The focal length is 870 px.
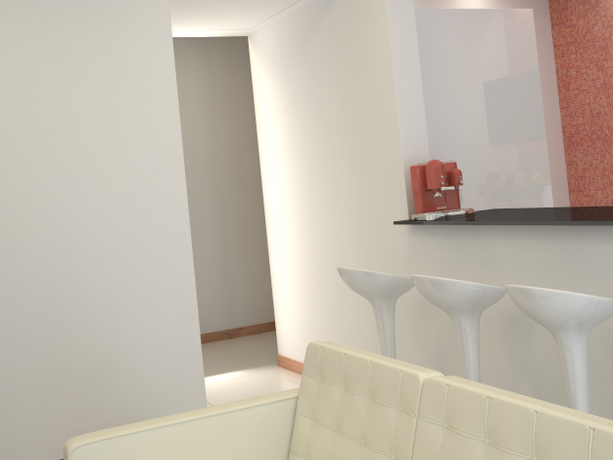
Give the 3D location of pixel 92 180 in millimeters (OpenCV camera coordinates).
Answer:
(-1206, -282, 4945)

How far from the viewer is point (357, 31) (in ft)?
17.9

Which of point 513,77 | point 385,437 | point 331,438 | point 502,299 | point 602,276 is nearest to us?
point 385,437

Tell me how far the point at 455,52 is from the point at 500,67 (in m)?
0.36

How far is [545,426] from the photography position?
1944 millimetres

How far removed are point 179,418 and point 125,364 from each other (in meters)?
2.14

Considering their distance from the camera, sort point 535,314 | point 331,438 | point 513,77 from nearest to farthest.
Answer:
point 331,438
point 535,314
point 513,77

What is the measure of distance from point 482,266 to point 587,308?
1.31m

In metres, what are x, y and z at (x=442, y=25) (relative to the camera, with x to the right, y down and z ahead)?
(0.87, -1.31, 5.43)

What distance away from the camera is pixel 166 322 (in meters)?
5.13

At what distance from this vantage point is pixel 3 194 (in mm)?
4755

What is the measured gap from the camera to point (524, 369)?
14.1 feet

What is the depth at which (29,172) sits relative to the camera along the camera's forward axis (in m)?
4.81

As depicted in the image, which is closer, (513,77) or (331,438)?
(331,438)

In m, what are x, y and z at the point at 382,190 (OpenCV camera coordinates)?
(0.47, -0.25, 5.39)

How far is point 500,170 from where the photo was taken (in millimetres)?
5625

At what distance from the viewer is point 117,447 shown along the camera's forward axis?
288 centimetres

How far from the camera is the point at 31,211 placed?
481 cm

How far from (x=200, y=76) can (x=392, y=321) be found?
4.73 metres

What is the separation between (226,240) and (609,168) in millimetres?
3802

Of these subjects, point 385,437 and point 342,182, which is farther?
point 342,182

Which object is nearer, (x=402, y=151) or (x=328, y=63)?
(x=402, y=151)

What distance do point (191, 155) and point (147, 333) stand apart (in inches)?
153
